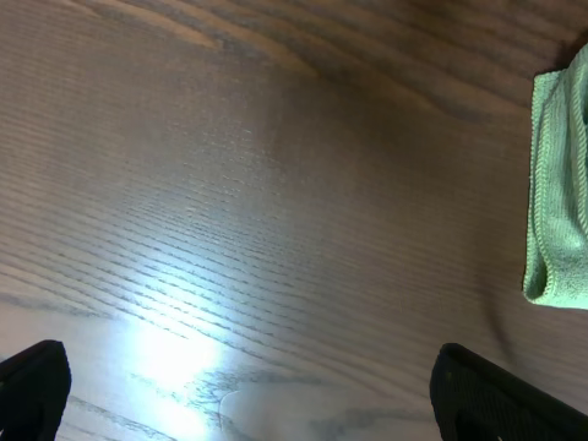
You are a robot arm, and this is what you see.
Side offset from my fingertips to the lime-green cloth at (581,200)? 19.0 centimetres right
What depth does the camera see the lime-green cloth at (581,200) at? 22.1 centimetres
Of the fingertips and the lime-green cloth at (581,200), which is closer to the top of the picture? the lime-green cloth at (581,200)
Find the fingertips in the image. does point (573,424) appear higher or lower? lower
